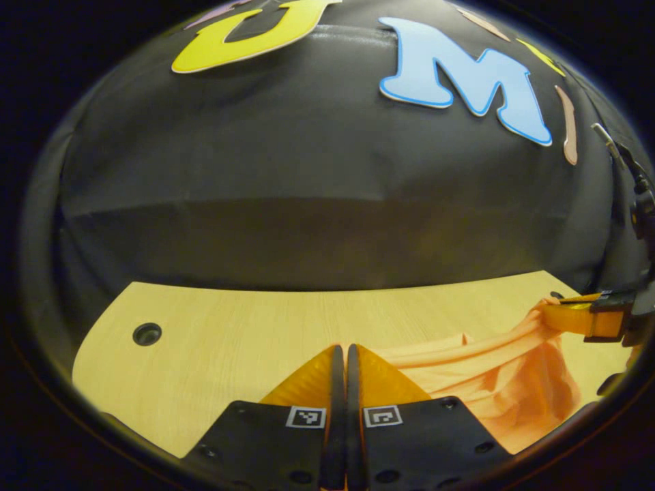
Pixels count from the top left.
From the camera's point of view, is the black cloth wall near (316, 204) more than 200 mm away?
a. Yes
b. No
a
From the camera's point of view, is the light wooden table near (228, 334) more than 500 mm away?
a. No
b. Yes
a
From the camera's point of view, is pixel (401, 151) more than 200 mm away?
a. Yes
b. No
a
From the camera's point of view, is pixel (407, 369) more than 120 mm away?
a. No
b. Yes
b
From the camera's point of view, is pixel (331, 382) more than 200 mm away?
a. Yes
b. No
b
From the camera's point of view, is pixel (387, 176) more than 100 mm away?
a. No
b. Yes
b
